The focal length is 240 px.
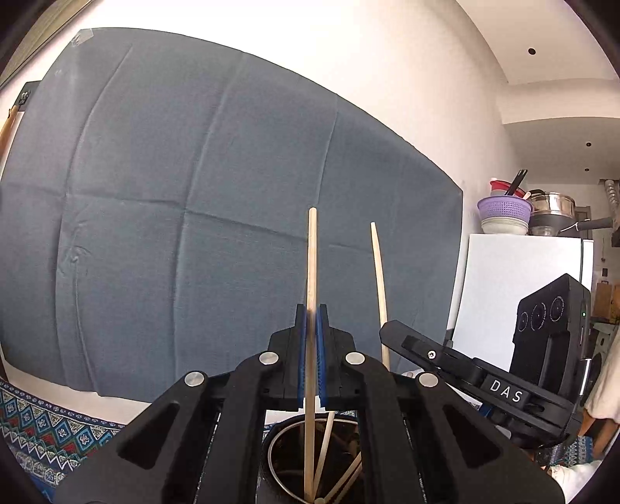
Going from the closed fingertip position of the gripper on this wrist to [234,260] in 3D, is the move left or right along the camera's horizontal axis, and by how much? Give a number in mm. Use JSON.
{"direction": "left", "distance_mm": 105}

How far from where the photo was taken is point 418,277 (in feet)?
1.852

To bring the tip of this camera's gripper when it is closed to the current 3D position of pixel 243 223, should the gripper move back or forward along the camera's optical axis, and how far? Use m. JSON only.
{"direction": "forward", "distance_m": 0.200}

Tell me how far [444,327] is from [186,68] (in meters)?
0.945

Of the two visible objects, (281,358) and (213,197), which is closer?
(281,358)

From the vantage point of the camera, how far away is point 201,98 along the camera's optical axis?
0.278 metres

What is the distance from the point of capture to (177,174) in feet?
0.905

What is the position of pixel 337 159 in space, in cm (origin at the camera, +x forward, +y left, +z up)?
(41.1, -5.2, 17.0)

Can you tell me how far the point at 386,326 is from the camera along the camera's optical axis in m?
0.154

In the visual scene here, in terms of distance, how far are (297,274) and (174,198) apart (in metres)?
0.219

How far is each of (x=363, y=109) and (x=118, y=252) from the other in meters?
0.521

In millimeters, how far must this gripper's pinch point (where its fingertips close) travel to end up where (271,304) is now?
240

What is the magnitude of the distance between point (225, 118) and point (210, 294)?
0.260m

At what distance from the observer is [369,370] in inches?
2.86

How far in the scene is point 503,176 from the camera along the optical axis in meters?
1.045

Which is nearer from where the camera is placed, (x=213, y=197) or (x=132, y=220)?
(x=132, y=220)

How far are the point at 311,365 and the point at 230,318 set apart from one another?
0.246m

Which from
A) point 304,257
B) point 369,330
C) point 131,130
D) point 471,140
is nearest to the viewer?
point 131,130

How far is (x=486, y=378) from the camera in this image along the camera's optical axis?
0.285 ft

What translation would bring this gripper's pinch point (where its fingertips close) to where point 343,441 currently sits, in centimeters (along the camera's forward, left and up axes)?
(2.1, -2.9, -12.2)

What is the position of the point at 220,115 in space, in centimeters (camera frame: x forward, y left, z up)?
(29.8, 13.2, 20.4)

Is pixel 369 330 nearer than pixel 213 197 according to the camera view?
No

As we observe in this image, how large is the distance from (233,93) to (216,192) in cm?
16.7

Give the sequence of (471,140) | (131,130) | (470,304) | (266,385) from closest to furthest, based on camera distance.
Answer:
(266,385)
(131,130)
(470,304)
(471,140)

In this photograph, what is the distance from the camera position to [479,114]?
0.845 metres

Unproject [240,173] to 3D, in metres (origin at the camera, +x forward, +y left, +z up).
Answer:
(0.323, 0.100, 0.115)

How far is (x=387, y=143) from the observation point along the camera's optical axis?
481 mm
